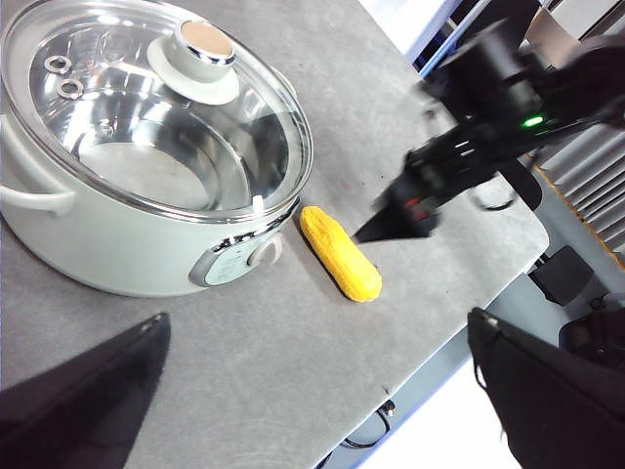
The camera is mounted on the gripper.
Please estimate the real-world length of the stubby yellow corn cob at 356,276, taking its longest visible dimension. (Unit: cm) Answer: Looks like 13.3cm.
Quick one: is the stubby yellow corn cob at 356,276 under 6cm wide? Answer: yes
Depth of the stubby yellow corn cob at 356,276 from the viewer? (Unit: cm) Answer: 50.2cm.
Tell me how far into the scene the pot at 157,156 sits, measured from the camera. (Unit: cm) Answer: About 46.5cm from the camera.
